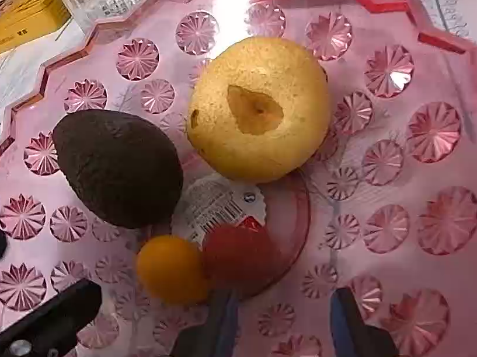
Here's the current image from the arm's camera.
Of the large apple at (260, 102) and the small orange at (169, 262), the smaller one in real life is the small orange.
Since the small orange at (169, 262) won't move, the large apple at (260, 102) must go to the left in the image to meet it.
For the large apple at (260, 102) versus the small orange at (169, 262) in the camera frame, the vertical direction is up.
